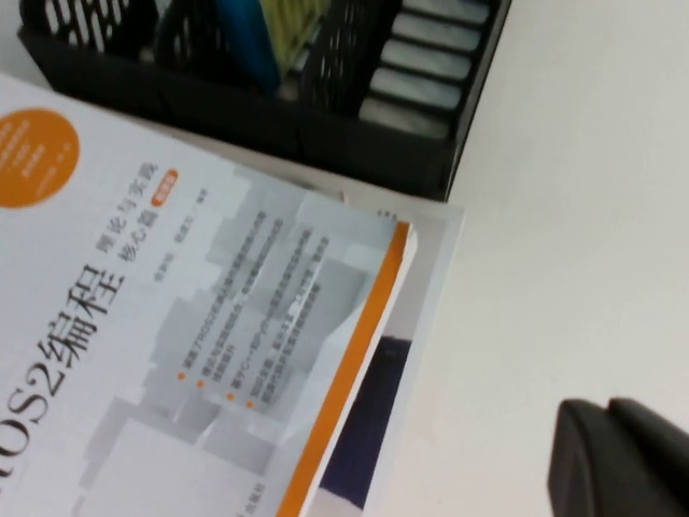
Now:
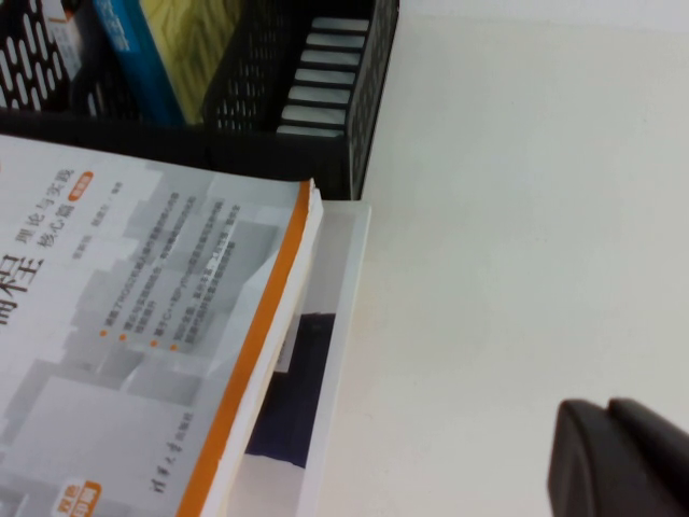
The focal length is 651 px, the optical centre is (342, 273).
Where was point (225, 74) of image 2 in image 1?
[327, 37]
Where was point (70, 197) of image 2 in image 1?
[153, 201]
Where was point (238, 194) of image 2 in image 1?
[328, 223]
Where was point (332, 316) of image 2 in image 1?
[407, 343]
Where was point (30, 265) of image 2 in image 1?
[111, 282]
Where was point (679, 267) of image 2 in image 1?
out of view
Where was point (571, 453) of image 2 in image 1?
on the gripper
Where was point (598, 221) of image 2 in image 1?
out of view
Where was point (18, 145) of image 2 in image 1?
[100, 125]
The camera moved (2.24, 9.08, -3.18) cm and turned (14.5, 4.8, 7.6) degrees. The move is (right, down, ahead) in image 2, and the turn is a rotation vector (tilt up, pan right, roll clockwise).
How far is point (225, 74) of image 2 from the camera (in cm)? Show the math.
Same point in image 1: (327, 37)
Lens distortion: small
Corrected for the turn = (327, 37) rotated by (-14.5, -4.8, -7.6) degrees = (255, 217)
Disparity in y = 217 - 74 = 143 px
Pixels from centre = 217 - 273 = -56 px
Depth = (focal length * move down - pixels from centre * move ahead) / disparity = (651 * 9.08 - (-56) * (-3.18)) / 143 = (5911.08 - 178.08) / 143 = 5733 / 143 = 40.1 cm
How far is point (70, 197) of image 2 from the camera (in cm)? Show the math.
Same point in image 1: (153, 201)
Lens distortion: small
Corrected for the turn = (153, 201) rotated by (-14.5, -4.8, -7.6) degrees = (93, 397)
Disparity in y = 397 - 197 = 200 px
Pixels from centre = 397 - 273 = 124 px
Depth = (focal length * move down - pixels from centre * move ahead) / disparity = (651 * 9.08 - 124 * (-3.18)) / 200 = (5911.08 - (-394.32)) / 200 = 6305.4 / 200 = 31.5 cm
